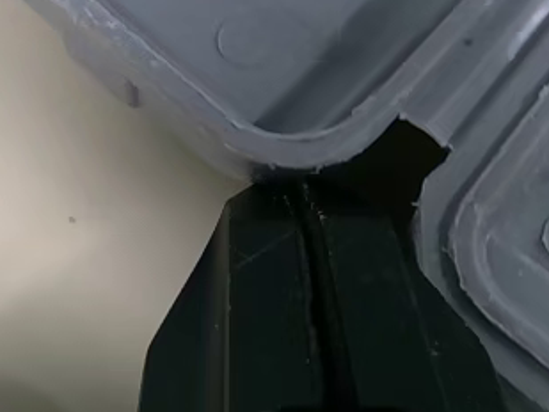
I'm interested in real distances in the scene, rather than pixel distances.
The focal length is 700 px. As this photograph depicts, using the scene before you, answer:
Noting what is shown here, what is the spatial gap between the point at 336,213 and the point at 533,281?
30 millimetres

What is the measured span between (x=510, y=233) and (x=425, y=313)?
3.2 centimetres

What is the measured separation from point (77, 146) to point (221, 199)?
2.3 cm

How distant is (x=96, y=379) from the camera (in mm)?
92

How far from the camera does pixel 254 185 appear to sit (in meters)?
0.086

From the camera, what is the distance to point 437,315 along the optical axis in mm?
66

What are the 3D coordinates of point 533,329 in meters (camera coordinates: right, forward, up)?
(0.030, 0.085, -0.014)

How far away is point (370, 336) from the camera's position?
6.3 cm

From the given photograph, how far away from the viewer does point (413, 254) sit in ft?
0.255

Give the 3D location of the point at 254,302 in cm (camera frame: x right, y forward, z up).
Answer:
(-0.2, 6.5, -0.9)

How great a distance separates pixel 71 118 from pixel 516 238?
0.063m

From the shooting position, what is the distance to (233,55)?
0.099 metres

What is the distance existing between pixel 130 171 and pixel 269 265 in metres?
0.034

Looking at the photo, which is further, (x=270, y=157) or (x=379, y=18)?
(x=379, y=18)

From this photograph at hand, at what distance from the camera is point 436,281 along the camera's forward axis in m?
0.084

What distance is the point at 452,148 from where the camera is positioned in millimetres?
88

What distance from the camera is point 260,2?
104 mm

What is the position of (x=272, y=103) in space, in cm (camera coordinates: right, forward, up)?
(0.0, 9.5, 1.4)
